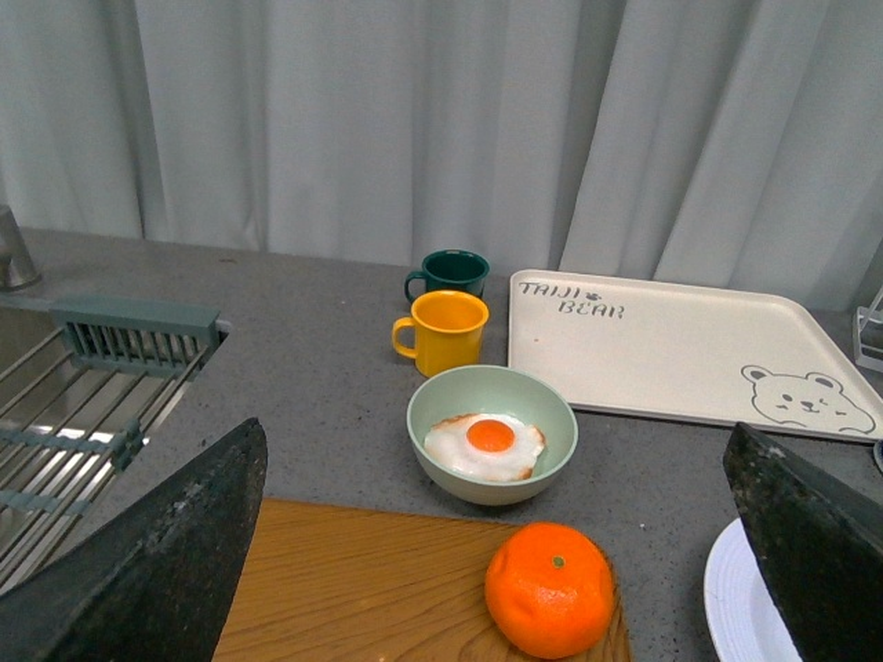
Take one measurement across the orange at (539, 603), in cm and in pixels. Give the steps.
Physical size ≈ 7.5 cm
Endpoints: (506, 637), (597, 546)
Size in pixels = sqrt((597 - 506)^2 + (637 - 546)^2) = 129 px
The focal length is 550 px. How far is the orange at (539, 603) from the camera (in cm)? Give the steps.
Distance = focal length * physical size / size in pixels = 550 * 7.5 / 129 = 32.0 cm
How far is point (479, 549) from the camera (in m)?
0.385
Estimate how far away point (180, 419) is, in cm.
49.6
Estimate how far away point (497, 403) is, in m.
0.489
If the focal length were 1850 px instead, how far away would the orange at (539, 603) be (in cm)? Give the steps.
Distance = focal length * physical size / size in pixels = 1850 * 7.5 / 129 = 107.6 cm
